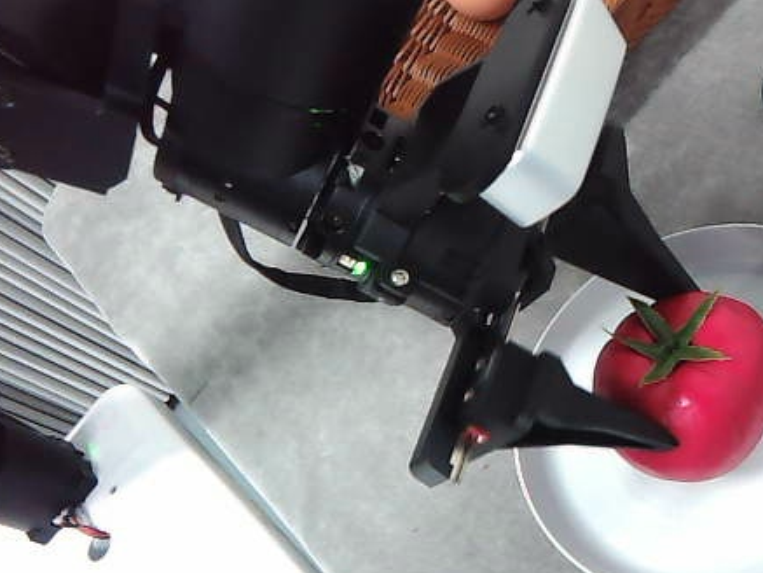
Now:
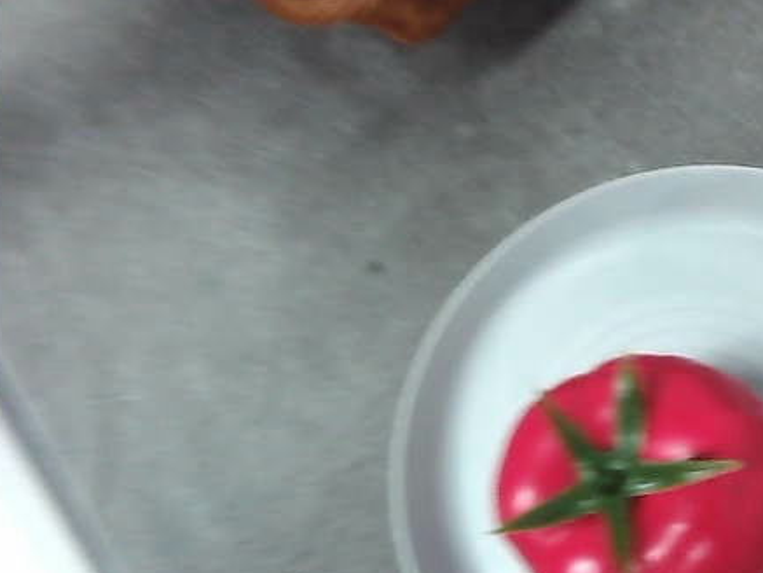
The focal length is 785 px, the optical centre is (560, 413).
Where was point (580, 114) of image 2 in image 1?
hidden
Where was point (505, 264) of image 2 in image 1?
[573, 313]
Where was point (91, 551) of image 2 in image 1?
[305, 560]
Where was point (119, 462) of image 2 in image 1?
[321, 497]
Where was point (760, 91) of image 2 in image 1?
[724, 186]
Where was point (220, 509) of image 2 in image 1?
[395, 512]
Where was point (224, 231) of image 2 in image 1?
[381, 336]
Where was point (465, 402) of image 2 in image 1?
hidden
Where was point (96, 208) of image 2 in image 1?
[292, 339]
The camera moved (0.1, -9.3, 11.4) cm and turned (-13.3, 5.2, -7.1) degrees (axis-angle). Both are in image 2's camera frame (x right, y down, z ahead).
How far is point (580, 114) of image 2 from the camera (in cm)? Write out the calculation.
Match in image 1: hidden, so can't triangulate
Depth by eye ≈ 29.0 cm
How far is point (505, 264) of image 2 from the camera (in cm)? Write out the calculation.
Match in image 1: (573, 313)
Lens distortion: small
Without the rotation = (573, 313) rotated by (13.3, -5.2, 7.1) degrees = (525, 117)
Shift in y = 117 - 264 = -147 px
Pixels from centre = 117 - 413 = -296 px
Depth = (focal length * move down - pixels from centre * move ahead) / shift = (785 * (-9.3) - (-296) * 11.4) / (-147) = (-7300.5 - (-3374.4)) / (-147) = -3926.1 / (-147) = 26.7 cm
